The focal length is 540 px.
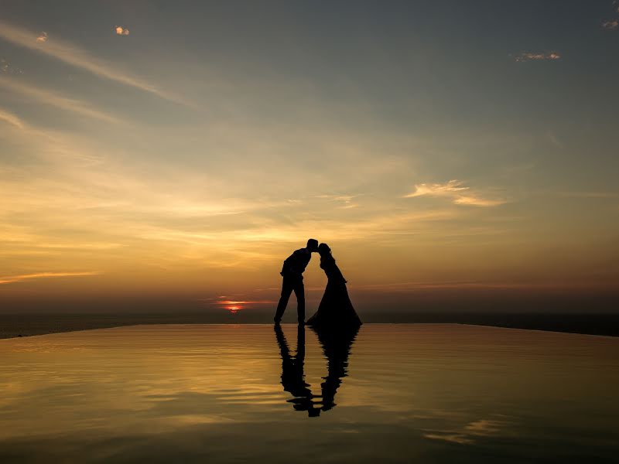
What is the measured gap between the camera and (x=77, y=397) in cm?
687

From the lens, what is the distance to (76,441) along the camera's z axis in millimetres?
4780

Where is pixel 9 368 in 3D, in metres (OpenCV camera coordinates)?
(-5.56, 2.53, 9.94)

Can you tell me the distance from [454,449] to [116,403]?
13.4ft

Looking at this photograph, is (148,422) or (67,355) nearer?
(148,422)

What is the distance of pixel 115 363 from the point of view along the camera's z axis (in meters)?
10.7

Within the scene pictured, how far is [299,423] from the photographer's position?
5424 millimetres

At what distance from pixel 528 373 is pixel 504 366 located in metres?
0.86

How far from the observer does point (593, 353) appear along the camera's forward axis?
13.2 meters

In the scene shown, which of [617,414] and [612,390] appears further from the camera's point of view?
[612,390]

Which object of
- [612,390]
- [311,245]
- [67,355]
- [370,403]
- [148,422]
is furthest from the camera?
[311,245]

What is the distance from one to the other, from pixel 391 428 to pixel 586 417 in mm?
2303

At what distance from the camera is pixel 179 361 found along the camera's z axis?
36.5ft

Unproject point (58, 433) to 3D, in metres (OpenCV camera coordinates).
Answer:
(-2.37, 1.90, 5.07)

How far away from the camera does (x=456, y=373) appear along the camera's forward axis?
31.0ft

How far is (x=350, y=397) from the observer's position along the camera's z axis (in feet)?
22.6

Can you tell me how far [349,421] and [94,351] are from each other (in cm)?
959

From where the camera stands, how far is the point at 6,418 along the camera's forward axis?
569 cm

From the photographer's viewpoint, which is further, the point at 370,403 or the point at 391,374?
the point at 391,374

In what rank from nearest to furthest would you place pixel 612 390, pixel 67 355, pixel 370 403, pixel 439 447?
pixel 439 447 → pixel 370 403 → pixel 612 390 → pixel 67 355

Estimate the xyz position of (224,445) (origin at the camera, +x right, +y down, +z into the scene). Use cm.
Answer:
(-73, 184, 466)

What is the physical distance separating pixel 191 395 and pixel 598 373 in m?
7.13

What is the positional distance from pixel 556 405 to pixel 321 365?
451cm
